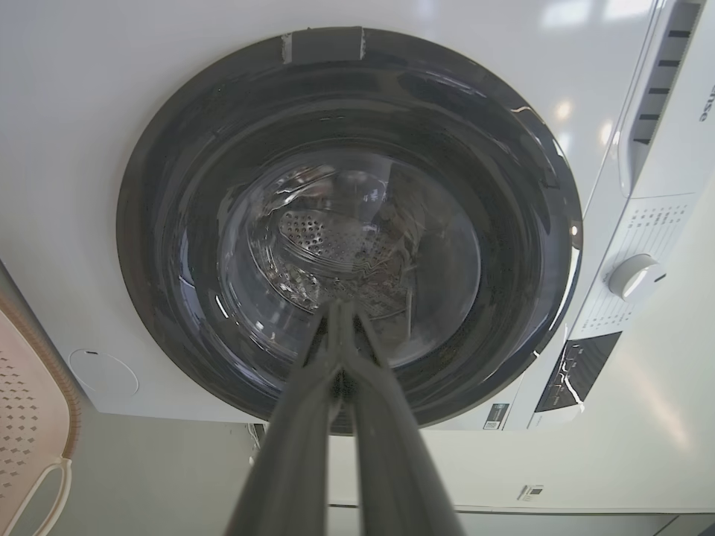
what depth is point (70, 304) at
18.8 inches
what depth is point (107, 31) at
11.3 inches
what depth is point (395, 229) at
16.6 inches
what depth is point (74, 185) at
14.7 inches
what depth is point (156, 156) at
12.7 inches
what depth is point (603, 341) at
19.1 inches
